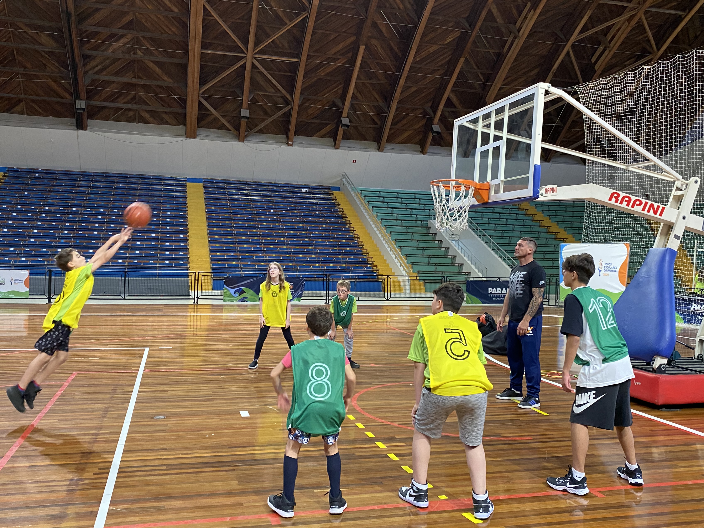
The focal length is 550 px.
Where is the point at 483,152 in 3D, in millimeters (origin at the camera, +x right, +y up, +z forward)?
(2330, 1975, 9884)

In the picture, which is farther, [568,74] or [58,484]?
[568,74]

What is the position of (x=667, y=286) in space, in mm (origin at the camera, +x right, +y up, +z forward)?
(3919, -285, 6974)

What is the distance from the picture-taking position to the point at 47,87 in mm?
22930

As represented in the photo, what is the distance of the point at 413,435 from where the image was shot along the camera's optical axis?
16.1 ft

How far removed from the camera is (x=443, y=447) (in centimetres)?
514

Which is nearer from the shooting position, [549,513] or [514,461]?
[549,513]

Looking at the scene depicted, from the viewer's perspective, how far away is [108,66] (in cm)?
2229

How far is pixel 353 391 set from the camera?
3293 mm

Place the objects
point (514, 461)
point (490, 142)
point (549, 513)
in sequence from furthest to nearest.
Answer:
point (490, 142) > point (514, 461) > point (549, 513)

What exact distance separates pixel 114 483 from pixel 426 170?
26.1 m

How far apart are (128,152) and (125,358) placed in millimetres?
19318

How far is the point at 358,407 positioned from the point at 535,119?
16.6 feet

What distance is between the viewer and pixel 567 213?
2905 cm

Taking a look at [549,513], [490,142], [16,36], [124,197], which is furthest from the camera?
[124,197]

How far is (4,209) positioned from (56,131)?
4227 mm

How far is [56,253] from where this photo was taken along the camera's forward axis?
2114 centimetres

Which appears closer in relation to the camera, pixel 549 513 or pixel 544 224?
pixel 549 513

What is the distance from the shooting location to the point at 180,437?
5096mm

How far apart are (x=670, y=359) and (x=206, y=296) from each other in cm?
1558

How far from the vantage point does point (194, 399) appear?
649cm

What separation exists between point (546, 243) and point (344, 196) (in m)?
10.1

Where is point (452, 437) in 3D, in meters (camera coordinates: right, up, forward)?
(0.99, -1.71, 5.44)
